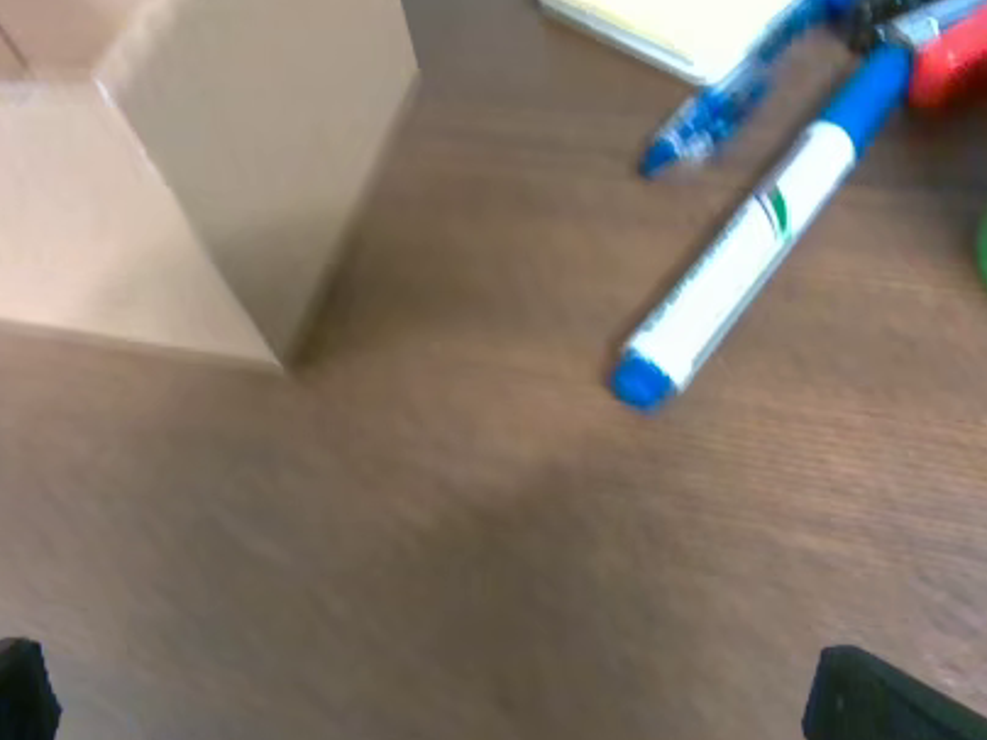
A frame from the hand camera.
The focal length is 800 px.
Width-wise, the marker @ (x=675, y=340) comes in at 17 mm.
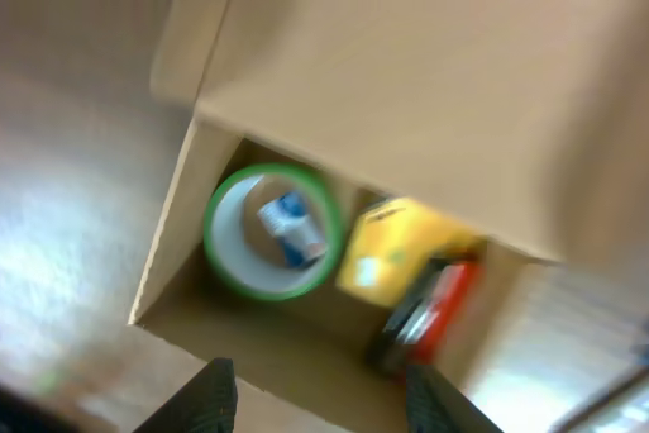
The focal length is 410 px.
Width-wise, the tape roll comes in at 94 mm.
